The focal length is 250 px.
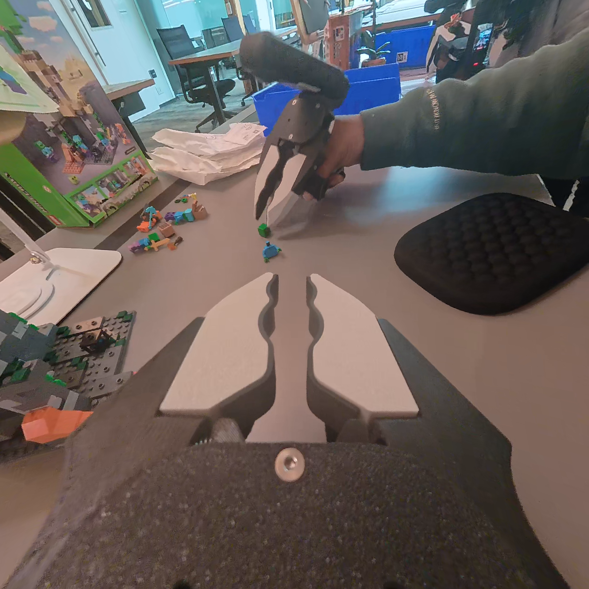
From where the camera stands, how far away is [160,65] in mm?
4886

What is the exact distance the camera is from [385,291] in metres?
0.25

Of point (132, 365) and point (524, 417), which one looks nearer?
point (524, 417)

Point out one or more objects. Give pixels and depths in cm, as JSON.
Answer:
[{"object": "grey-and-orange brick build", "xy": [57, 360], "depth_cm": 24.1}, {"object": "cube", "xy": [264, 230], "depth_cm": 32.8}, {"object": "toy box", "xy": [73, 143], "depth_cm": 39.3}, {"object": "blue bin", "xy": [366, 92], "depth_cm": 44.9}]

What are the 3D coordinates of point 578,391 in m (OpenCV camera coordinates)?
(0.192, 0.065, 0.167)

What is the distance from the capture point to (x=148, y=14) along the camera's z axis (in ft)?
14.29

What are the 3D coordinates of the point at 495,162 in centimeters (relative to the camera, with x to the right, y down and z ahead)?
(24.6, -16.2, 30.3)

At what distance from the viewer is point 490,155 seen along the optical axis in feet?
0.98

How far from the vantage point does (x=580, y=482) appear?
0.453 ft

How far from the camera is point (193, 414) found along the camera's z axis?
62 mm

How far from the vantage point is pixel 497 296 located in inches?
8.14

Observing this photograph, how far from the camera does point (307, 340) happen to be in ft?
0.73

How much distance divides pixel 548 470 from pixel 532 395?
4.5 centimetres

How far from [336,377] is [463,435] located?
0.105 ft

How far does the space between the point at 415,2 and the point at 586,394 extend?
395.9 cm

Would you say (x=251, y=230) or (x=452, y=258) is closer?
(x=452, y=258)

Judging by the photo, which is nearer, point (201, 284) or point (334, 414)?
point (334, 414)

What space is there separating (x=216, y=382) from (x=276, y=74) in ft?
0.90
